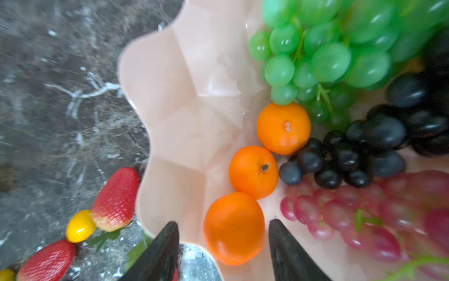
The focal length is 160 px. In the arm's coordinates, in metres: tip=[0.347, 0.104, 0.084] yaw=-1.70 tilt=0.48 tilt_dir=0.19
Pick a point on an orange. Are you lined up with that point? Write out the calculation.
Orange: at (234, 220)
Going straight down, the gripper lands at: (224, 223)
Error right in the picture: about 0.007 m
Error up in the picture: about 0.002 m
Picture right, in the arm's axes = (cos(yaw), sin(yaw)) = (cos(-1.70), sin(-1.70)) = (-0.129, -0.992)
Picture up, in the arm's axes = (-sin(yaw), cos(yaw)) = (0.992, -0.129)
Move = error right * picture right + error up * picture up = 0.007 * (-0.129, -0.992) + 0.002 * (0.992, -0.129) = (0.001, -0.007) m
Goal = tip + move = (0.347, 0.104) + (0.001, -0.007) = (0.348, 0.097) m
Length of the move = sqrt(0.001^2 + (-0.007)^2) = 0.007 m
Lined up (within 0.02 m)? 0.007 < 0.02, so yes
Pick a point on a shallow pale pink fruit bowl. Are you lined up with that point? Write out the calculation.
Shallow pale pink fruit bowl: at (197, 92)
Going straight down, the gripper lands at: (224, 223)
Error right in the picture: about -0.028 m
Error up in the picture: about 0.088 m
Picture right, in the arm's axes = (cos(yaw), sin(yaw)) = (cos(-1.70), sin(-1.70)) = (-0.129, -0.992)
Picture up, in the arm's axes = (-sin(yaw), cos(yaw)) = (0.992, -0.129)
Move = error right * picture right + error up * picture up = -0.028 * (-0.129, -0.992) + 0.088 * (0.992, -0.129) = (0.091, 0.016) m
Goal = tip + move = (0.347, 0.104) + (0.091, 0.016) = (0.438, 0.120) m
Length of the move = sqrt(0.091^2 + 0.016^2) = 0.092 m
Lined up (within 0.02 m)? 0.092 >= 0.02, so no
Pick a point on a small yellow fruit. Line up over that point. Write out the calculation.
Small yellow fruit: at (81, 226)
Going straight down, the gripper lands at: (224, 223)
Error right in the picture: about -0.162 m
Error up in the picture: about -0.038 m
Picture right, in the arm's axes = (cos(yaw), sin(yaw)) = (cos(-1.70), sin(-1.70)) = (-0.129, -0.992)
Picture up, in the arm's axes = (-sin(yaw), cos(yaw)) = (0.992, -0.129)
Move = error right * picture right + error up * picture up = -0.162 * (-0.129, -0.992) + (-0.038) * (0.992, -0.129) = (-0.017, 0.166) m
Goal = tip + move = (0.347, 0.104) + (-0.017, 0.166) = (0.330, 0.270) m
Length of the move = sqrt((-0.017)^2 + 0.166^2) = 0.167 m
Already lined up (within 0.02 m)? 0.167 >= 0.02, so no
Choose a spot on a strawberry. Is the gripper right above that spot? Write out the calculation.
Strawberry: at (114, 205)
Going straight down, the gripper lands at: (224, 223)
Error right in the picture: about -0.113 m
Error up in the picture: about -0.010 m (measured parallel to the ground, though from here the point appears above the landing spot)
Picture right, in the arm's axes = (cos(yaw), sin(yaw)) = (cos(-1.70), sin(-1.70)) = (-0.129, -0.992)
Picture up, in the arm's axes = (-sin(yaw), cos(yaw)) = (0.992, -0.129)
Move = error right * picture right + error up * picture up = -0.113 * (-0.129, -0.992) + (-0.010) * (0.992, -0.129) = (0.005, 0.113) m
Goal = tip + move = (0.347, 0.104) + (0.005, 0.113) = (0.352, 0.217) m
Length of the move = sqrt(0.005^2 + 0.113^2) = 0.113 m
Lined up (within 0.02 m)? 0.113 >= 0.02, so no
